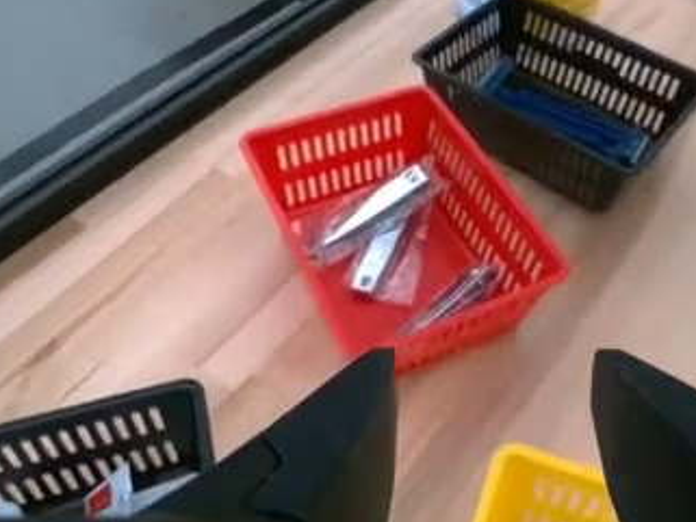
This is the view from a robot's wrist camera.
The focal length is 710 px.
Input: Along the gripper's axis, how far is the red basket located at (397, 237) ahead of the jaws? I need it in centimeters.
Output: 27.2
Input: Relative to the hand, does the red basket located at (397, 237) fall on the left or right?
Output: left
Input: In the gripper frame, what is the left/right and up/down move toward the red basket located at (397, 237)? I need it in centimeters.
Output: 3.2 to the left and 6.2 down
